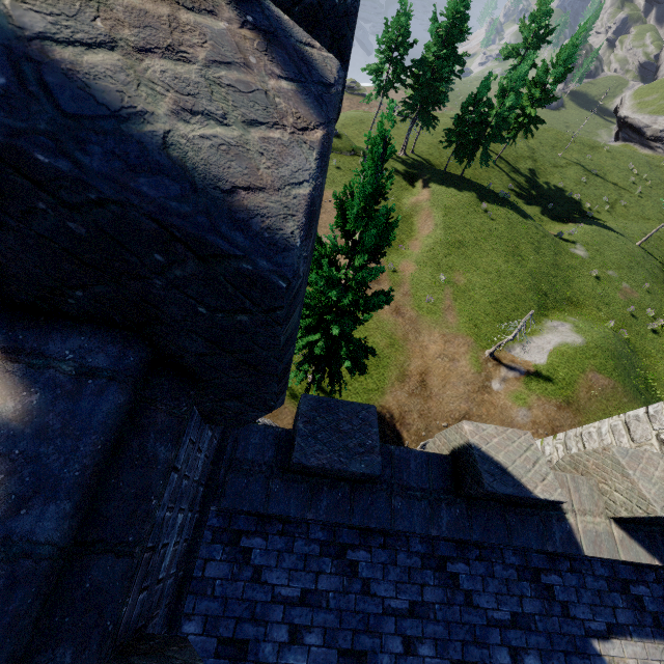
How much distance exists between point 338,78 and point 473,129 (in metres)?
36.0

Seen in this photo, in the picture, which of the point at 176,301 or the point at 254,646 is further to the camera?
the point at 254,646

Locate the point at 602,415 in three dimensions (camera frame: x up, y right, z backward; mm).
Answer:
(-4921, 15925, -19562)

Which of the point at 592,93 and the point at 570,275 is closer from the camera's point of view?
the point at 570,275

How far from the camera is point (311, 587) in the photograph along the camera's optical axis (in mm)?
6234

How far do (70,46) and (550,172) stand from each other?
5327cm

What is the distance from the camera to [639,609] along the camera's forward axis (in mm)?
7047

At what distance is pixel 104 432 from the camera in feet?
3.58

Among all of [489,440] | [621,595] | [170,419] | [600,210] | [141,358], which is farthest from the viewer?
[600,210]

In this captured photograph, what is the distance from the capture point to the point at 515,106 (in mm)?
28625

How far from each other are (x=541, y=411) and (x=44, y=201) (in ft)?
75.2

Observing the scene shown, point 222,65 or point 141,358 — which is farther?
point 141,358

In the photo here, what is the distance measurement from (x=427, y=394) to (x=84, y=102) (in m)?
21.1

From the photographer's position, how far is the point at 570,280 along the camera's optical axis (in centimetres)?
2845

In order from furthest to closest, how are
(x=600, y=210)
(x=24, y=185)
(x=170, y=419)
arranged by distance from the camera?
(x=600, y=210) → (x=170, y=419) → (x=24, y=185)

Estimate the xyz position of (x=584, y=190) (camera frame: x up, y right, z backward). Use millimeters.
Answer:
(17342, 30937, -40656)

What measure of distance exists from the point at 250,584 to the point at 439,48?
37453 mm

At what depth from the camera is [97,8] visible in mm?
869

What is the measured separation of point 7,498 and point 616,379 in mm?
27677

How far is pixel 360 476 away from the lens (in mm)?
5164

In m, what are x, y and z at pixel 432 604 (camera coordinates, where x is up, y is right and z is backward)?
(-5.29, 1.94, -6.45)

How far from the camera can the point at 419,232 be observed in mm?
29906

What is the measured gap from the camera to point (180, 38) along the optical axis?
1003mm
